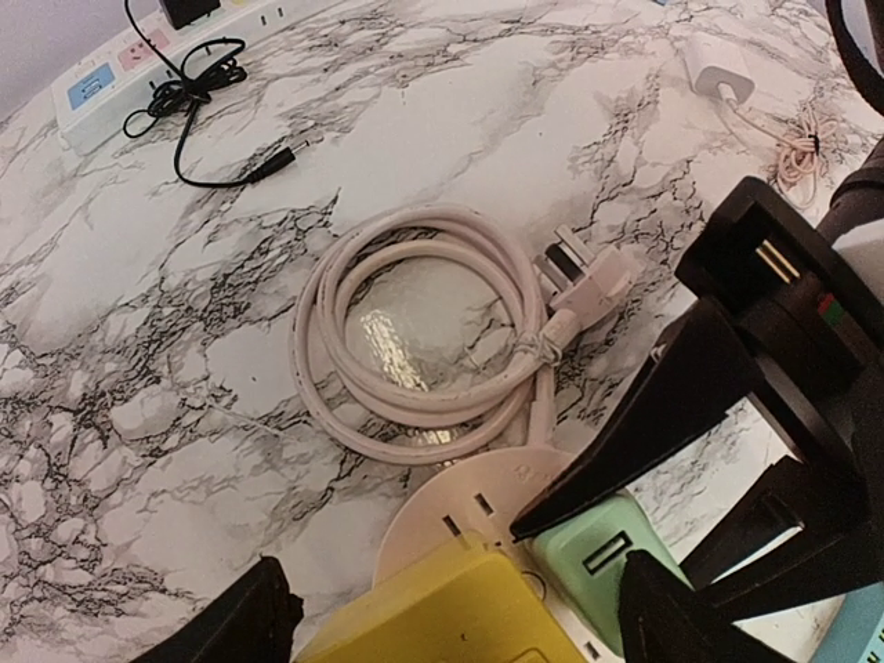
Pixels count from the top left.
1. Which direction would be a mistaken instruction for sliding from the green adapter @ (582, 553) over to the black adapter @ (183, 17) in this image, right or left?
right
2. If the image is rotated 180 degrees, which side of the yellow cube socket @ (462, 607) does the white power strip @ (112, 83) end up on: right or left?
right
3. In a y-up frame laid over the photo, is the y component of the offset vector from the white power strip @ (112, 83) toward the green adapter @ (582, 553) positive or negative?
negative
4. If the box drawn around the black adapter @ (183, 17) is expanded until it covers the green adapter @ (582, 553) too, which vertical edge of the box stays where it was, the left or right one?
left
5. Starting at the camera, which would the arm touch after the shorter straight move, the white power strip @ (112, 83) or the green adapter @ (582, 553)?
the green adapter
